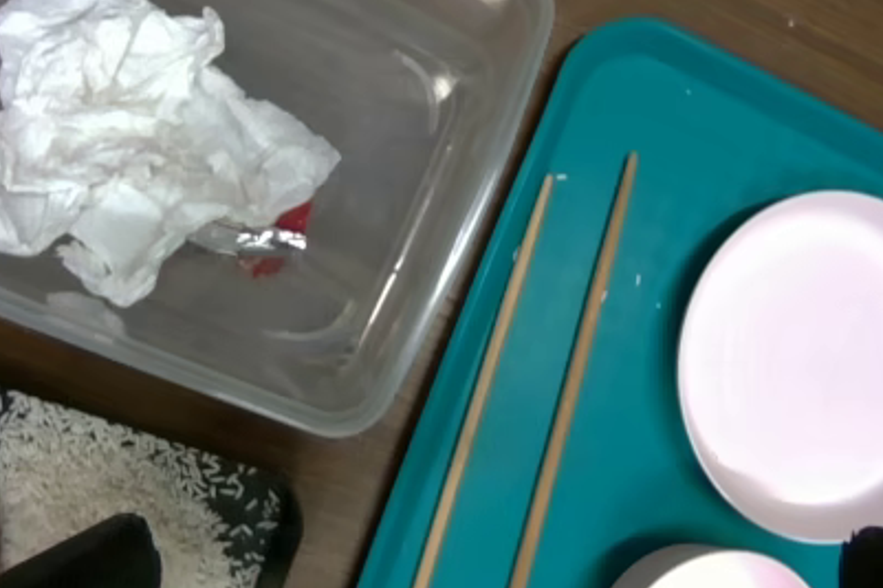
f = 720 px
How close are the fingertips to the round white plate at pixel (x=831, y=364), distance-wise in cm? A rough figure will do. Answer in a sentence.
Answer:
From the fingertips, the distance to the round white plate at pixel (x=831, y=364) comes to 35 centimeters.
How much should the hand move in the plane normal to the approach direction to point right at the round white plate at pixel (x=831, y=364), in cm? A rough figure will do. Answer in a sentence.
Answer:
The alignment correction needed for the round white plate at pixel (x=831, y=364) in gripper coordinates is 18 centimeters right and 13 centimeters down.
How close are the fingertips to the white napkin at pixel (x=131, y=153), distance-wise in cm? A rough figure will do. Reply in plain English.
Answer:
Straight-line range from the fingertips to the white napkin: 24 centimeters.
